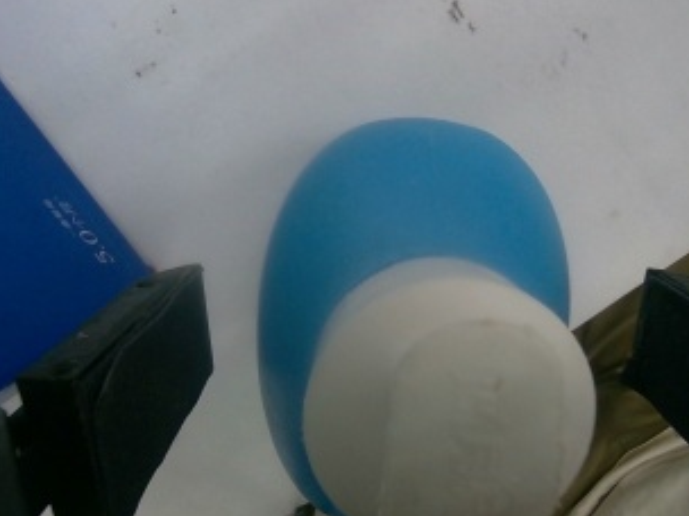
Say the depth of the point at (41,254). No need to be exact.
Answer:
Maybe 18 centimeters.
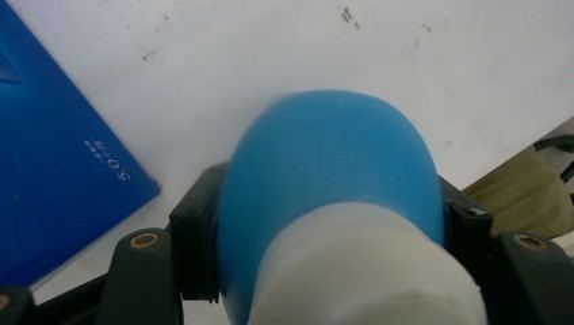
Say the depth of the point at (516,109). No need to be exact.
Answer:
Maybe 22 centimeters.
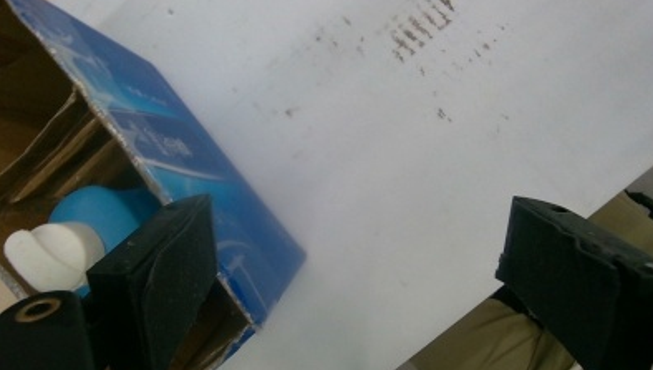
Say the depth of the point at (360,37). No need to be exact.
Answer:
Maybe 34 centimeters.
